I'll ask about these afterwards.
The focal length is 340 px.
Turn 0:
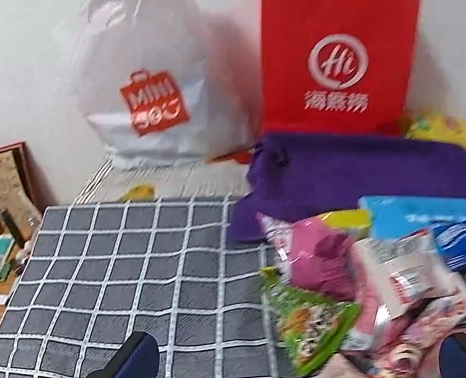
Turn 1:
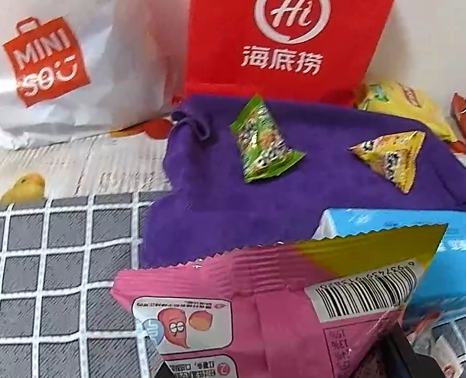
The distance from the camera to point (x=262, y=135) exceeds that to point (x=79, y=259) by 2.9 inches.
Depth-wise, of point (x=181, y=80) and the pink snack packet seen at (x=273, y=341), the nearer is the pink snack packet seen at (x=273, y=341).
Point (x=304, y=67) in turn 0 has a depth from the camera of 18.5 inches.
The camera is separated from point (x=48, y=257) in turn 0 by 14.4 inches.
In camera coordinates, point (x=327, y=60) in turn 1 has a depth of 15.0 inches.
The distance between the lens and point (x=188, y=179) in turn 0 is 19.3 inches.
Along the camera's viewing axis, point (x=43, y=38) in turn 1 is 11.1 inches out.
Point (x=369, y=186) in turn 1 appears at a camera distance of 13.7 inches.
